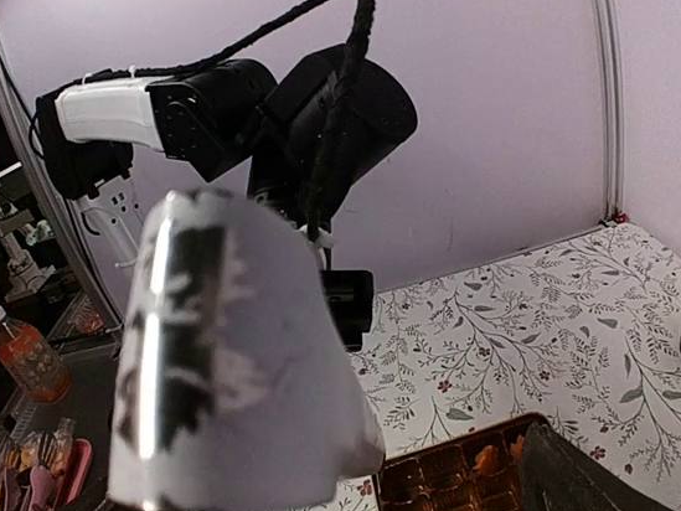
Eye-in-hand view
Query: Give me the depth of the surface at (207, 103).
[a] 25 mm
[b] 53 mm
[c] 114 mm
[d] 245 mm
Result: [d]
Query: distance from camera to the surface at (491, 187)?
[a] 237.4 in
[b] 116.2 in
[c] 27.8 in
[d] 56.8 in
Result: [c]
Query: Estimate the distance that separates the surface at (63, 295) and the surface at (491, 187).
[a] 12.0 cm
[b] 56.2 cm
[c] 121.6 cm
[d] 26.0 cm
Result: [c]
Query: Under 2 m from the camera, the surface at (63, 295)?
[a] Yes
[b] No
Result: [a]
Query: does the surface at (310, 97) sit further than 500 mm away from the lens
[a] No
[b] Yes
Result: [a]
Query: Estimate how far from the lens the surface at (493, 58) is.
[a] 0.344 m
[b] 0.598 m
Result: [b]
